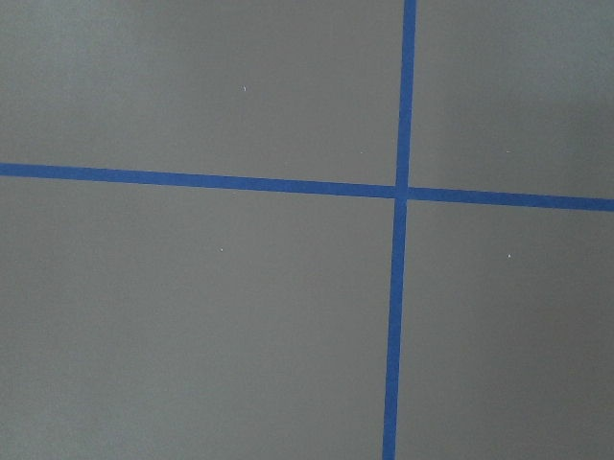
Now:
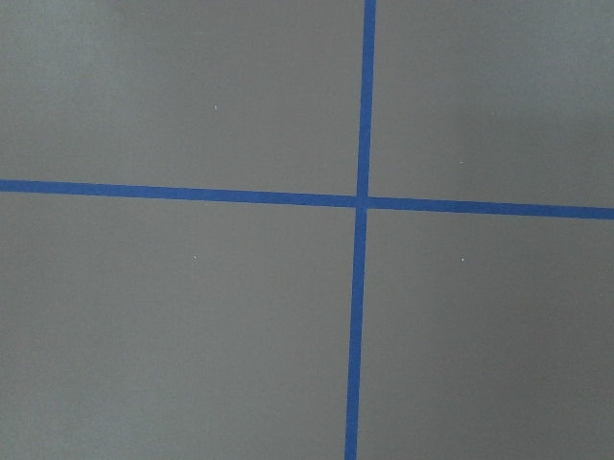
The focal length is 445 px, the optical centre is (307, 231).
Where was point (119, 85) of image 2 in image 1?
[141, 64]
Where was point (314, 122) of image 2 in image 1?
[351, 106]
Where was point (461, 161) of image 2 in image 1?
[508, 150]
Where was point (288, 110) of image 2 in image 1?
[323, 93]
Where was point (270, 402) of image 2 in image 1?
[301, 405]
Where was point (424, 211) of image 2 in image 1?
[467, 203]
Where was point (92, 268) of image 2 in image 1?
[111, 261]
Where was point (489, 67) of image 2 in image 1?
[538, 50]
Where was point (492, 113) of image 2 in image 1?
[541, 99]
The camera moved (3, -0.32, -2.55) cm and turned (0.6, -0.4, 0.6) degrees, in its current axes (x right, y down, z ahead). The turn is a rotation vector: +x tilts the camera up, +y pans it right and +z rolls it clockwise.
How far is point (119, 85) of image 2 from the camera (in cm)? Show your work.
In image 1: (141, 64)
Lens distortion: small
With the camera's turn undone = (141, 64) rotated by (-0.6, 0.4, -0.6) degrees = (143, 71)
Shift in x = 143 - 119 = 24 px
Pixels from centre = 143 - 307 = -164 px
Depth = (focal length * move right - pixels from centre * move ahead) / shift = (445 * 3 - (-164) * (-2.55)) / 24 = (1335 - 418.2) / 24 = 916.8 / 24 = 38.2 cm
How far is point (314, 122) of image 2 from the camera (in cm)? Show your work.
In image 1: (351, 106)
Lens distortion: small
With the camera's turn undone = (351, 106) rotated by (-0.6, 0.4, -0.6) degrees = (353, 110)
Shift in x = 353 - 314 = 39 px
Pixels from centre = 353 - 307 = 46 px
Depth = (focal length * move right - pixels from centre * move ahead) / shift = (445 * 3 - 46 * (-2.55)) / 39 = (1335 - (-117.3)) / 39 = 1452.3 / 39 = 37.2 cm
